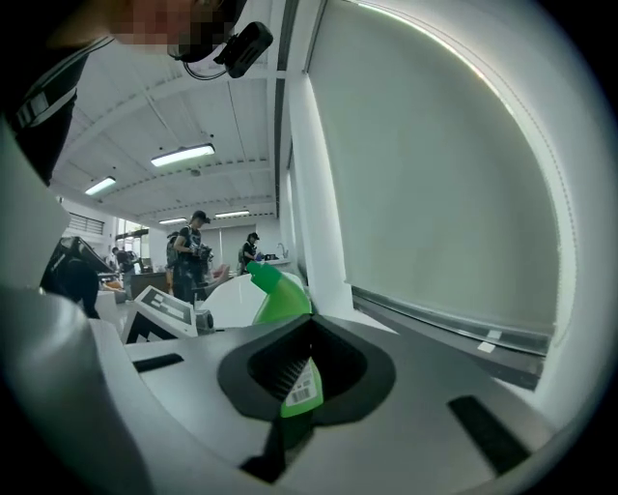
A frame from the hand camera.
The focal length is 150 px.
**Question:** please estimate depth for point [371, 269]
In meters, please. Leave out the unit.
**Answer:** 0.526

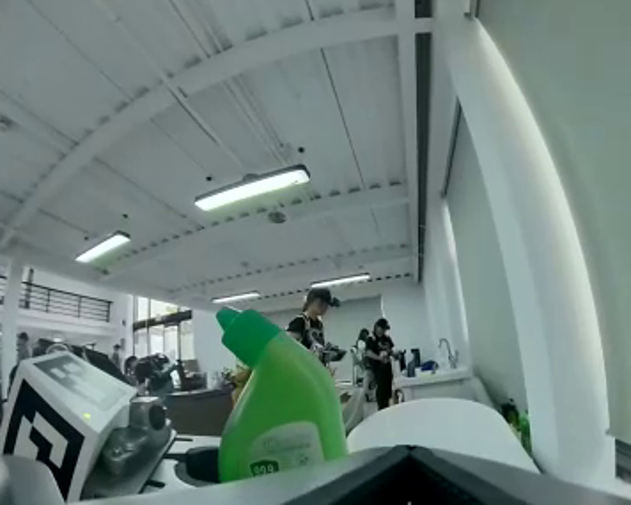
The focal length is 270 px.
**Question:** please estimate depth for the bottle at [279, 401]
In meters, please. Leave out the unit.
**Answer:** 0.149

